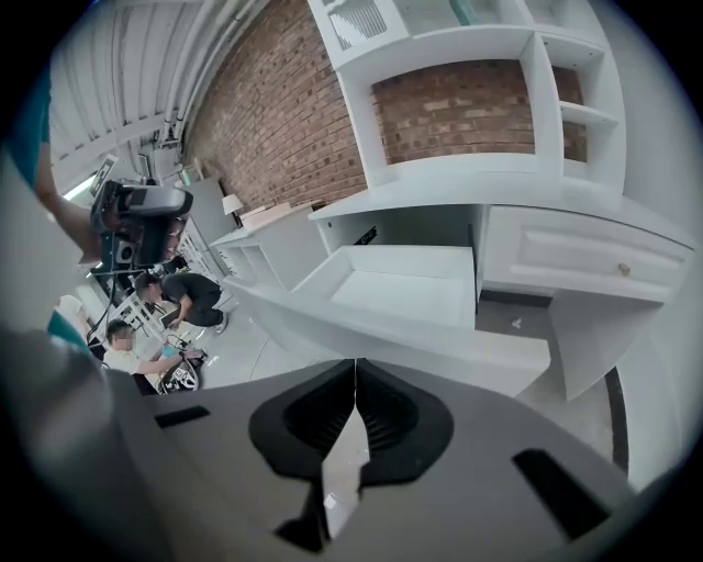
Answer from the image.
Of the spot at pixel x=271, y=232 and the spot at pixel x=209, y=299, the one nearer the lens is the spot at pixel x=271, y=232.
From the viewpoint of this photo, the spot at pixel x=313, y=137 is 86.7 cm away.
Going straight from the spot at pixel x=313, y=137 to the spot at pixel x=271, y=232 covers 68.6 cm.
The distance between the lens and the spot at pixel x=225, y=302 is 191.2 cm.
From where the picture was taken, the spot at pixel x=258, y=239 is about 82.2 cm away.
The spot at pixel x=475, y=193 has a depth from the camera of 23.8 cm.
